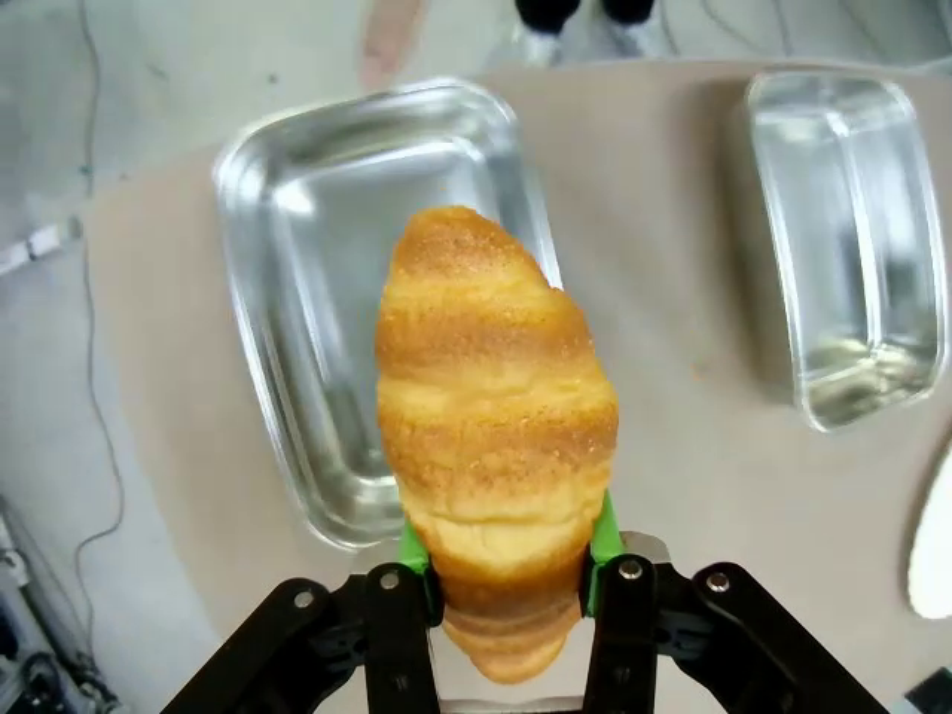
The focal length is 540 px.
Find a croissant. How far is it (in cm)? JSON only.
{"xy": [497, 402], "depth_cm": 10.8}
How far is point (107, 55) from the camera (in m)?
0.95
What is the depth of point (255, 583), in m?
0.28
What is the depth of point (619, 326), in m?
0.27
